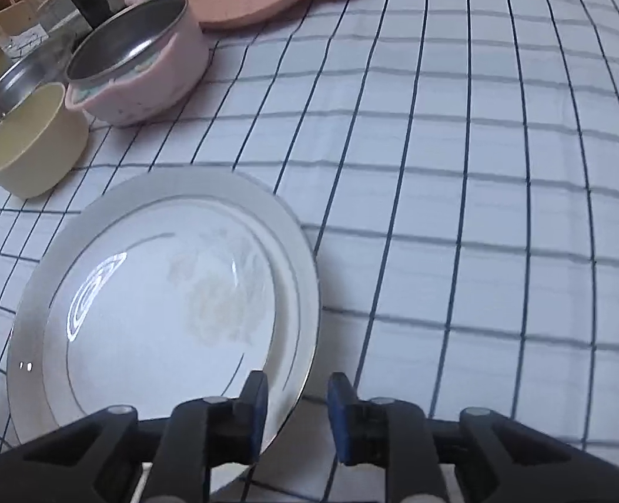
Depth estimate for the checked tablecloth at x=511, y=173, please. In centimetres, please. Round it. Use a full sentence.
Answer: The picture puts the checked tablecloth at x=511, y=173 at a depth of 23 cm.
